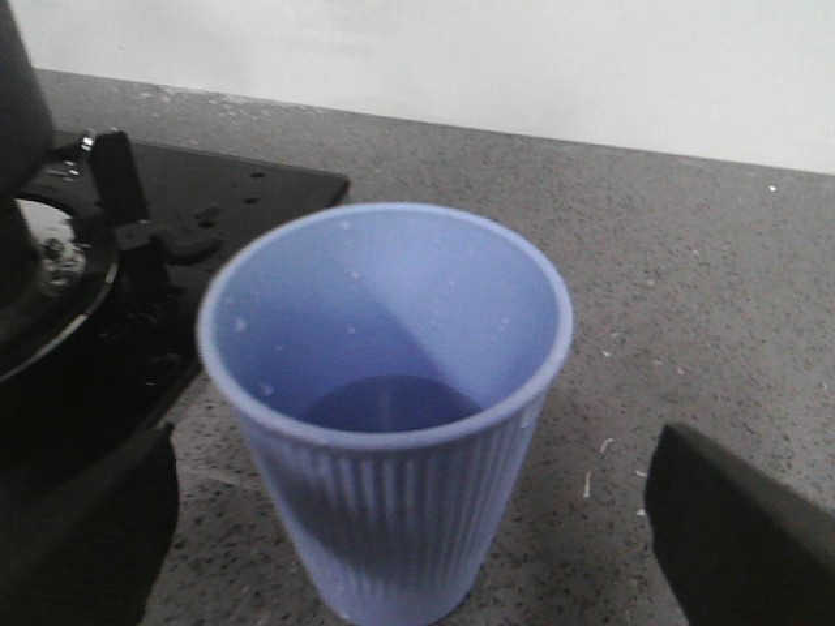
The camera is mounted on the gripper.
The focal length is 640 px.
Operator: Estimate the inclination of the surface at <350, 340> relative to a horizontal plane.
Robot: ~80 deg.
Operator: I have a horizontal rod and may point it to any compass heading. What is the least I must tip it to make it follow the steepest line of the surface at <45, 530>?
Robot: ~27 deg.
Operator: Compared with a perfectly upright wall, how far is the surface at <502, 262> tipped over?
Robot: ~17 deg.
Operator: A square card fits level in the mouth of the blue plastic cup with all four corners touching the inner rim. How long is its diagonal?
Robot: ~8.1 cm.
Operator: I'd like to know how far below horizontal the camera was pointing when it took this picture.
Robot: ~41 deg.
